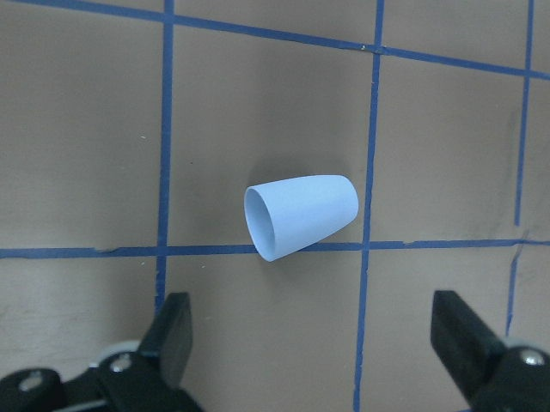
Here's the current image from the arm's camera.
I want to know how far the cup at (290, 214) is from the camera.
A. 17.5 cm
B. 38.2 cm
B
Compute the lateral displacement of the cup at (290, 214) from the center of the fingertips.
0.8 cm left
